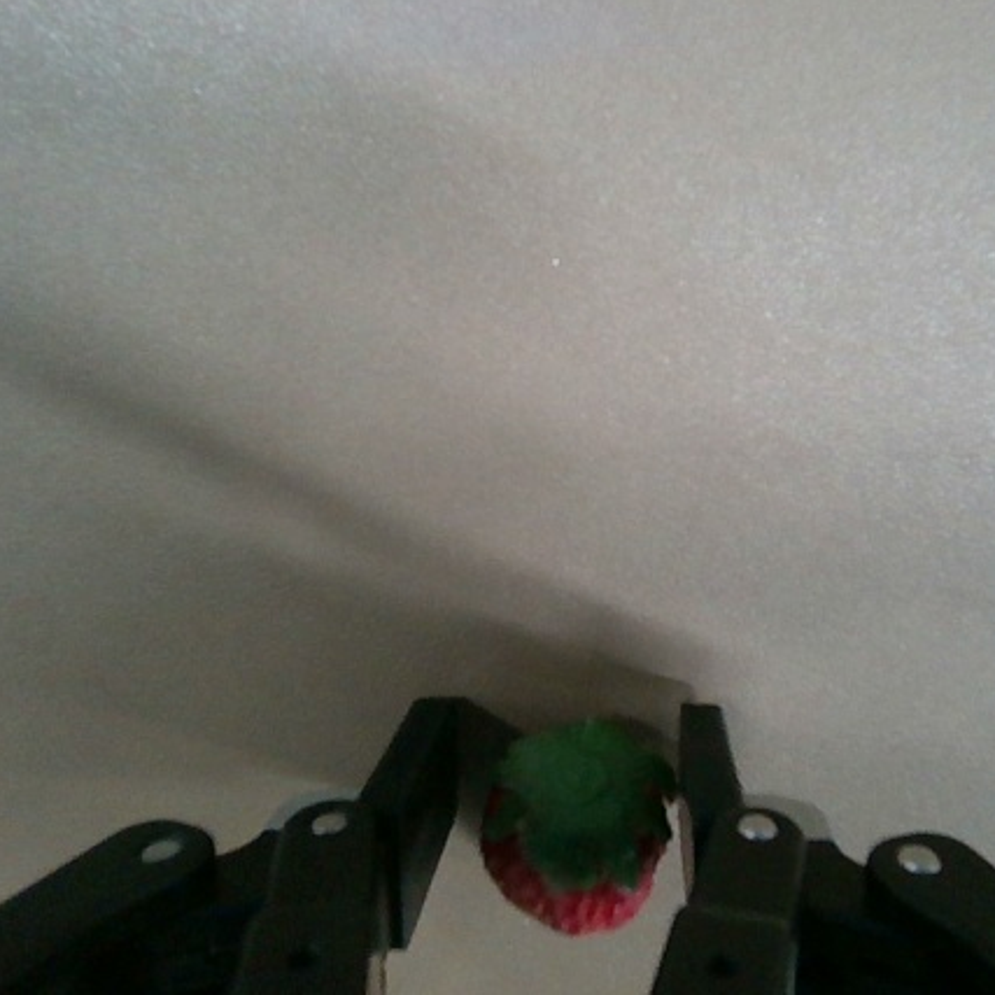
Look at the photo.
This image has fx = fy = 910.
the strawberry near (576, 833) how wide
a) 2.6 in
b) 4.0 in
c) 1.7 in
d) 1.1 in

d

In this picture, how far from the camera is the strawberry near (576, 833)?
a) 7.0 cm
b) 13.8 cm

b

